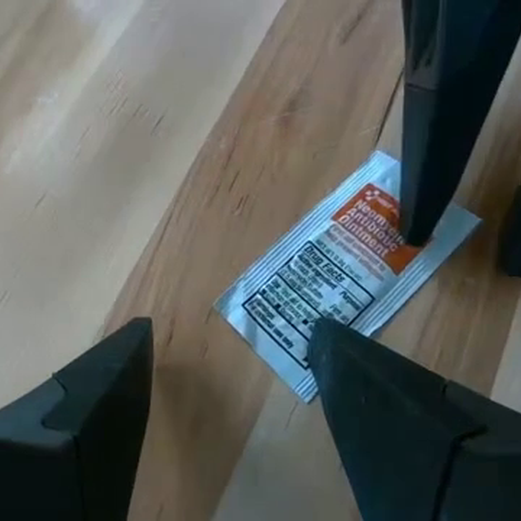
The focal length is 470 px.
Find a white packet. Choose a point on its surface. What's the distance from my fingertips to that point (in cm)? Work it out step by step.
Where the fingertips would meet: at (243, 347), depth ~ 11.0 cm
White packet: at (339, 272), depth ~ 11.2 cm
Forward = object depth - fingertip depth = 11.2 - 11.0 = 0.2 cm
Right of the fingertips ~ 2.3 cm
Down from the fingertips ~ -1.7 cm
Total distance = sqrt(forward**2 + right**2 + down**2) = sqrt(0.2**2 + 2.3**2 + (-1.7)**2) = 2.9 cm
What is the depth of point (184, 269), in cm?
11.6
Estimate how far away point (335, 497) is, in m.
0.096
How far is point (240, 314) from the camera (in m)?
0.111
